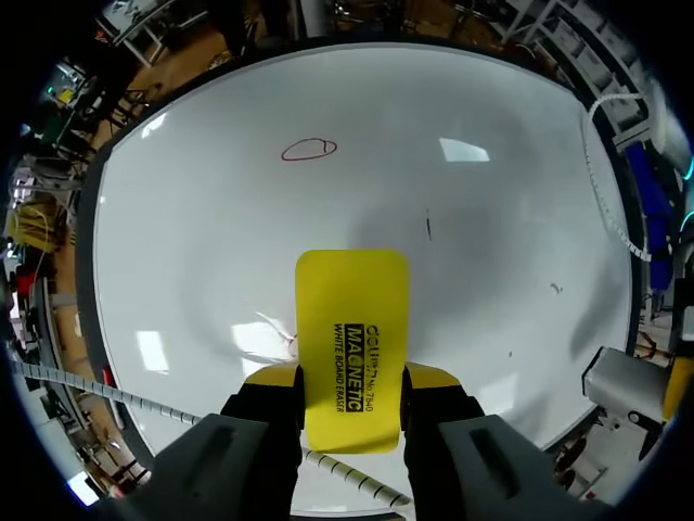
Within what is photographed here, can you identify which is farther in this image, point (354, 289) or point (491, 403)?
point (491, 403)

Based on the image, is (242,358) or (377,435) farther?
(242,358)

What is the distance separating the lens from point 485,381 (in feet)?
0.54

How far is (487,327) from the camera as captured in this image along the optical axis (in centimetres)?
16.7

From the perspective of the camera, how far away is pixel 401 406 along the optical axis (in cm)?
8.3

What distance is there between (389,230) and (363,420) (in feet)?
0.43

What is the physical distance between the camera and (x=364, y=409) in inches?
3.37

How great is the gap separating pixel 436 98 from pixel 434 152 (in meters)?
0.07

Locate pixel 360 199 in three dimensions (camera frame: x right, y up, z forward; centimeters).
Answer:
(0.6, 5.1, 17.2)

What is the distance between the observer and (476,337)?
167 millimetres

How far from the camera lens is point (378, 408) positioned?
86 millimetres

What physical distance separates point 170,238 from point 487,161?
314 millimetres

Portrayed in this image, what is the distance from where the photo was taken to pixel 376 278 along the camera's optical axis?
0.288 ft

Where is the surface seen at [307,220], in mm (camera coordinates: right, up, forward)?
(-35, 35, 172)

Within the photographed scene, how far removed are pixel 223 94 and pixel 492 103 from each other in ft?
1.01

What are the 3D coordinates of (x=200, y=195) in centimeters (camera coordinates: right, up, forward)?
(-14.4, 6.6, 17.3)

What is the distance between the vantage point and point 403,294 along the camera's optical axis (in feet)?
0.29

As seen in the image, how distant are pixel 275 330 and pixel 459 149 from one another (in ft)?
0.73

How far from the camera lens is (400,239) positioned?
170mm

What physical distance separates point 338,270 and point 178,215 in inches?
7.63

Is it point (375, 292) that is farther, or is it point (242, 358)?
point (242, 358)
